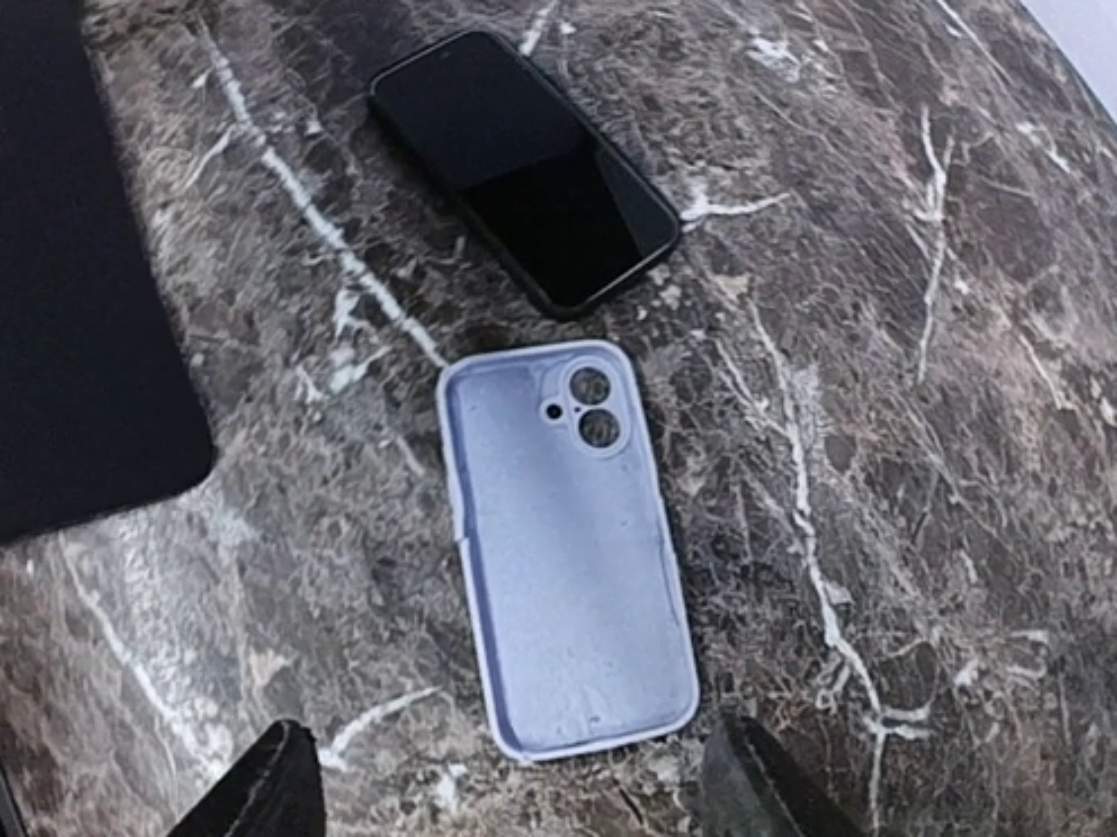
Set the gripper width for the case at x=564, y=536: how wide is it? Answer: Just about 0.077 metres.
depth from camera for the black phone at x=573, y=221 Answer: Roughly 0.317 metres.
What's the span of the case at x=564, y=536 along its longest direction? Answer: around 0.152 metres
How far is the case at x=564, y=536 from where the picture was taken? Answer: I'd say 0.279 metres.
